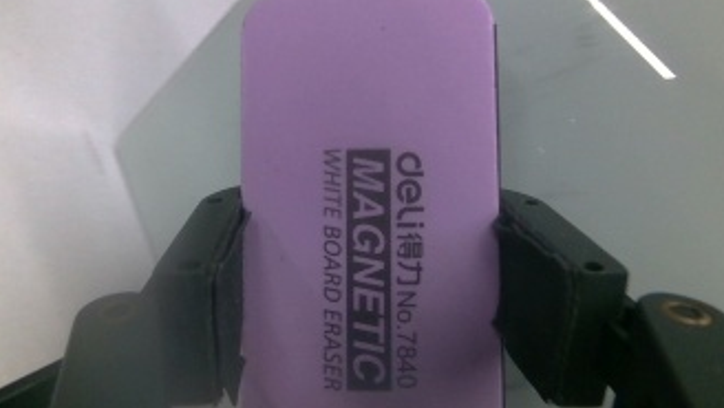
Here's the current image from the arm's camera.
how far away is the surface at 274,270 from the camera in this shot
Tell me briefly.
Estimated at 82 mm.
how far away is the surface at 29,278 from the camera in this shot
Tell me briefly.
Estimated at 149 mm.
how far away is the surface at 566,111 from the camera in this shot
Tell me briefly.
Estimated at 112 mm.
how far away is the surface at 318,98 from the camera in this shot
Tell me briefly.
Estimated at 81 mm.
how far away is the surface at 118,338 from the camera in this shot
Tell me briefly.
Estimated at 58 mm.
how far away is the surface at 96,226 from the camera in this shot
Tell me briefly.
Estimated at 169 mm.
